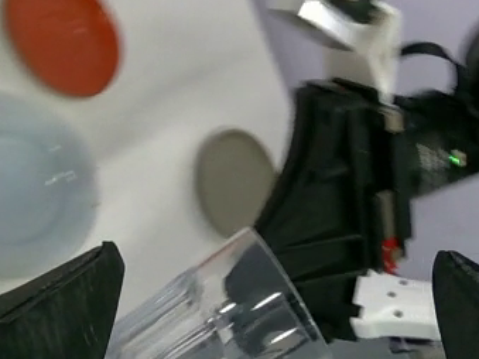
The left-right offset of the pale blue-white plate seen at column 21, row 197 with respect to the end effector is 22.9 cm left.
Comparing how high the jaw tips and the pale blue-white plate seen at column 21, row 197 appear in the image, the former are lower.
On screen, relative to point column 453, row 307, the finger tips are higher.
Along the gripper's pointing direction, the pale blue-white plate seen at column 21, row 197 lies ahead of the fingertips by 20.7 cm.
